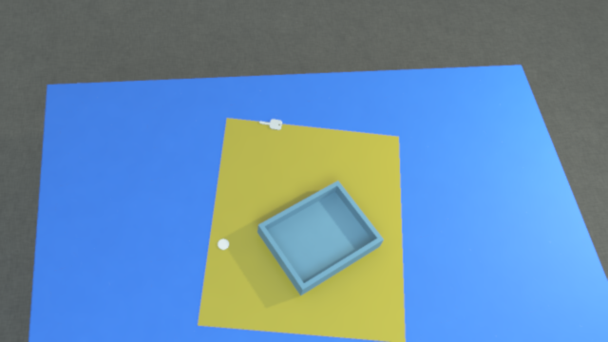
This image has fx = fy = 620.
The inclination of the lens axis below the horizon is 59 degrees.
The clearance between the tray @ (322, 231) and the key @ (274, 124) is 17.3cm.
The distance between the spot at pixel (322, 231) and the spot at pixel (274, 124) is 26.0cm.
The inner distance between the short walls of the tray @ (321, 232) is 16.7cm.
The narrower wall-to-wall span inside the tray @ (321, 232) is 13.0cm.
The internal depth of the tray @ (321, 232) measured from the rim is 2.5cm.
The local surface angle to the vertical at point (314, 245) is 90 degrees.
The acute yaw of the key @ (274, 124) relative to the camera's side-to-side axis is 6 degrees.
